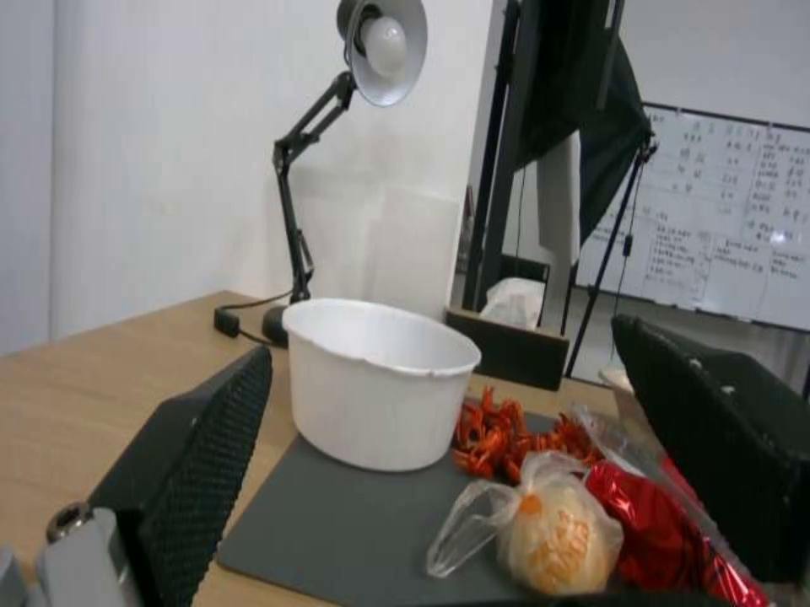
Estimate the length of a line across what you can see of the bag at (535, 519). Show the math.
Physical size ~ 12.4 cm
Edge pixels: (452, 507), (622, 533)
Size in pixels = sqrt((622 - 452)**2 + (533 - 507)**2) = 172 px
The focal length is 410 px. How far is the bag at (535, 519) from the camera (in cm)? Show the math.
Depth = focal length * physical size / size in pixels = 410 * 12.4 / 172 = 29.6 cm
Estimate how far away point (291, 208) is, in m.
0.756
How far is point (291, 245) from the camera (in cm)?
73.2
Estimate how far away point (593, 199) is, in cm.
130.0
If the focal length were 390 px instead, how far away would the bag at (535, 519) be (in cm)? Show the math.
Depth = focal length * physical size / size in pixels = 390 * 12.4 / 172 = 28.1 cm
